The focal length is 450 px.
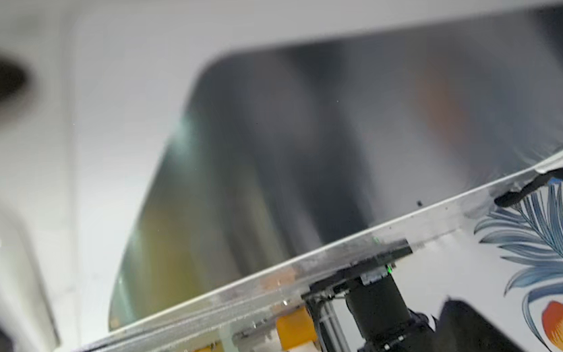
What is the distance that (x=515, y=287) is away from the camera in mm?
831

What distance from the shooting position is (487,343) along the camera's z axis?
91 millimetres

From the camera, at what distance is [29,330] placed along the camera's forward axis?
10.6 centimetres

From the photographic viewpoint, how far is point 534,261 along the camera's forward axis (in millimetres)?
811
